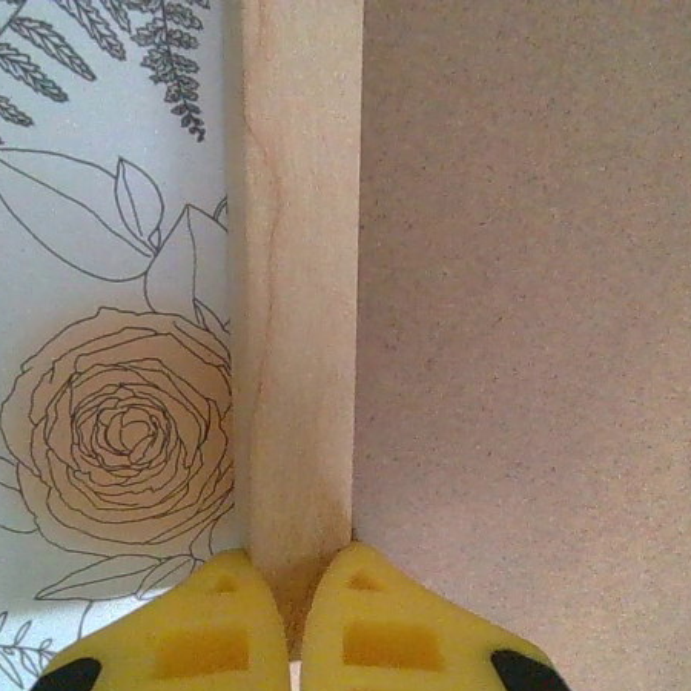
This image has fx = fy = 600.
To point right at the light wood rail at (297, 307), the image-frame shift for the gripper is up.
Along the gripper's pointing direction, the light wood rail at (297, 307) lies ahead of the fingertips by 9 millimeters.
